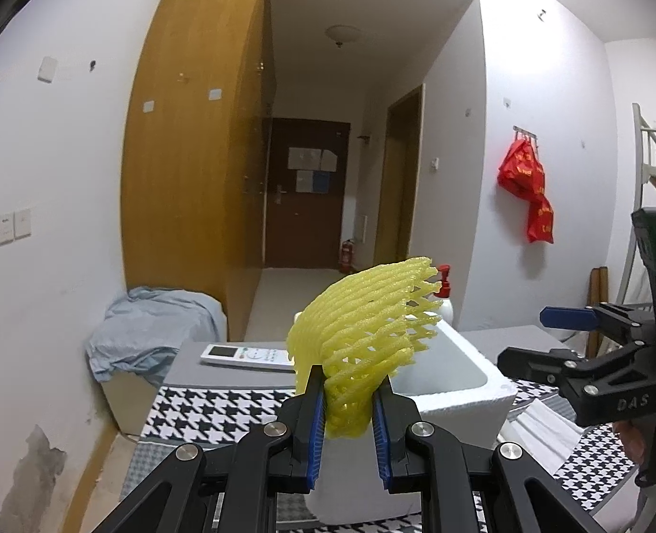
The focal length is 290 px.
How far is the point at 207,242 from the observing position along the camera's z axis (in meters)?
1.34

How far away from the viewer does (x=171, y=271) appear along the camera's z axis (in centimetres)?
134.4

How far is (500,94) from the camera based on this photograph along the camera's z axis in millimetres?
1222

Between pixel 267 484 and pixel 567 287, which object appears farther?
pixel 567 287

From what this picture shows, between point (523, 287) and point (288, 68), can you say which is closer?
point (523, 287)

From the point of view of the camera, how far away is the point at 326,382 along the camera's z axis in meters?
0.10

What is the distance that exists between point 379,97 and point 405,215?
1.64 m

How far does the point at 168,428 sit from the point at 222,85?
4.638ft

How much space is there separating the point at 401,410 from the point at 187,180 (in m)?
1.43

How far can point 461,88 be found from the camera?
4.738 ft

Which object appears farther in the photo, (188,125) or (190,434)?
(188,125)

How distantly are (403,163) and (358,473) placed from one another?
2.91 meters

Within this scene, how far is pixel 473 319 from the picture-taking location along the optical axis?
1.54 meters

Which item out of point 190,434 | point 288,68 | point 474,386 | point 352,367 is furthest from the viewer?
point 288,68

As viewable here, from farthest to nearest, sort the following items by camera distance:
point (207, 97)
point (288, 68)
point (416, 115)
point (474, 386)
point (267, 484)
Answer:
point (288, 68)
point (416, 115)
point (207, 97)
point (474, 386)
point (267, 484)

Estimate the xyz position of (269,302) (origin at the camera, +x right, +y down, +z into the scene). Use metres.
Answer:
(-0.566, 0.345, 2.785)

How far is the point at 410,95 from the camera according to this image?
2.13m

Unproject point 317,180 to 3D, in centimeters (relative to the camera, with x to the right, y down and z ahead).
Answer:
(-14.6, -115.4, 382.0)

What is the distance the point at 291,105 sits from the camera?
3504 millimetres

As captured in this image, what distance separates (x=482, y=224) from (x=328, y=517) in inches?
60.19

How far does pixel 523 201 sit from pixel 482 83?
729 mm

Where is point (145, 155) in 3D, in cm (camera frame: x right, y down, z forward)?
(-90.9, -57.4, 117.1)

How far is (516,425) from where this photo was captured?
1.064 feet
